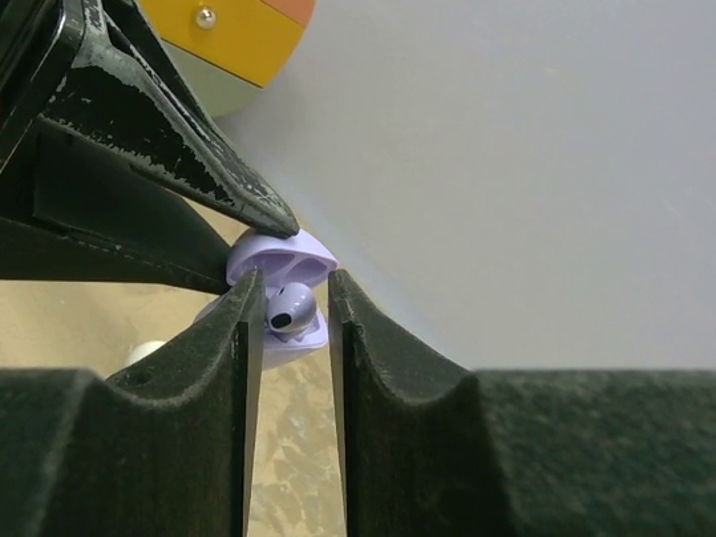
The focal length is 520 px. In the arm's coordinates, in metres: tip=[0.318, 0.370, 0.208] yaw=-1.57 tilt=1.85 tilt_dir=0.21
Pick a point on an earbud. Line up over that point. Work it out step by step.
Earbud: at (292, 307)
Going straight down, the gripper lands at: (273, 305)
Error right in the image ≈ 0.006 m
Error up in the image ≈ 0.002 m
Image right, in the arm's axes = (cos(yaw), sin(yaw)) = (cos(-1.57), sin(-1.57)) = (0.001, -1.000)
Image up, in the arm's axes = (-sin(yaw), cos(yaw)) = (1.000, 0.001)
Move = error right × image right + error up × image up = 0.006 × (0.001, -1.000) + 0.002 × (1.000, 0.001) = (0.002, -0.006) m
Goal = tip + move = (0.318, 0.370) + (0.002, -0.006) = (0.320, 0.364) m
Distance to move = √(0.002² + (-0.006)²) = 0.006 m
Lined up to begin with (within 0.02 m)? 0.006 < 0.02, so yes
